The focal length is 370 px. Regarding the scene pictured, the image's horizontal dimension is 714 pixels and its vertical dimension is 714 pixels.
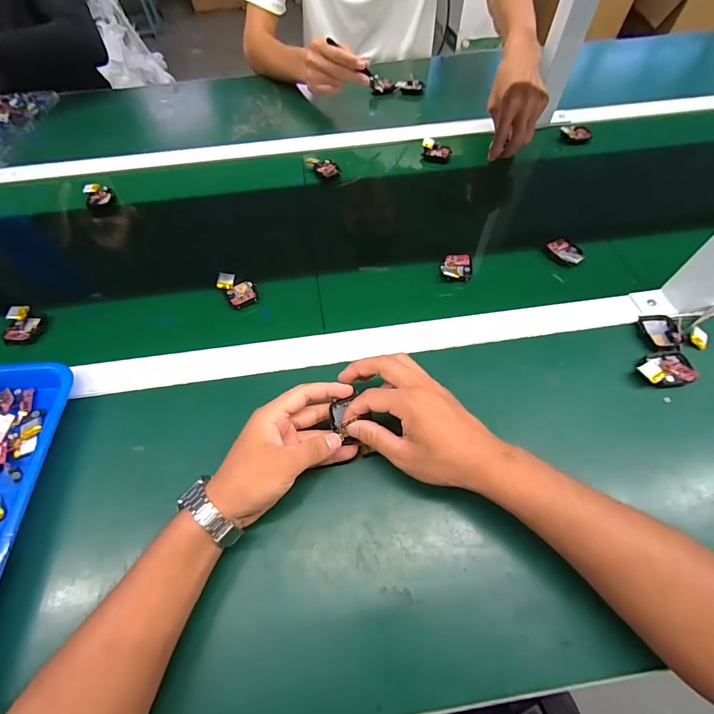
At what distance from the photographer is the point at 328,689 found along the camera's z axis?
0.900 ft

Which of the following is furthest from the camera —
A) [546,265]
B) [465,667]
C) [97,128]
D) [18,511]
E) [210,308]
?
[97,128]

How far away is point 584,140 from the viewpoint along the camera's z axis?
636 mm

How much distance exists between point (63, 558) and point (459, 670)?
13.33 inches

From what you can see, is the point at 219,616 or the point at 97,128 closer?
the point at 219,616

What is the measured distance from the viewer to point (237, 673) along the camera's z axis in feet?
0.902

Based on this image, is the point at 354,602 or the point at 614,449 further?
the point at 614,449

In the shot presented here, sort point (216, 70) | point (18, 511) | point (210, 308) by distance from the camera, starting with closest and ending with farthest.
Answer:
point (18, 511) → point (210, 308) → point (216, 70)

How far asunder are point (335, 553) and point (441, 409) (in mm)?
154

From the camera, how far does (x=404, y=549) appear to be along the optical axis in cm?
32.2

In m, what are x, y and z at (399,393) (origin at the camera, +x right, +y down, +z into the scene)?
(0.034, 0.029, 0.300)

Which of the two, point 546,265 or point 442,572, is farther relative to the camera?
point 546,265

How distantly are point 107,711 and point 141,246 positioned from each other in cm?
130.9

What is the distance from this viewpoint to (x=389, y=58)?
84.6 cm

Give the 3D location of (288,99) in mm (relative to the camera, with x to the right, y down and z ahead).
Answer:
(-136, -510, 726)

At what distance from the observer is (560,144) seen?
647 millimetres

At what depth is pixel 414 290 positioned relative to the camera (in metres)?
0.494

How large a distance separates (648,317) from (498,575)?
345 mm

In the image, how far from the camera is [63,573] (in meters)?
0.313

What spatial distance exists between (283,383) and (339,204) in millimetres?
851

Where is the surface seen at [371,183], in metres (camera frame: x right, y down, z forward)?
(0.039, -0.495, 1.056)

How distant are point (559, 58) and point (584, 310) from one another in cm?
43.2

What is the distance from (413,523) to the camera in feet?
1.095
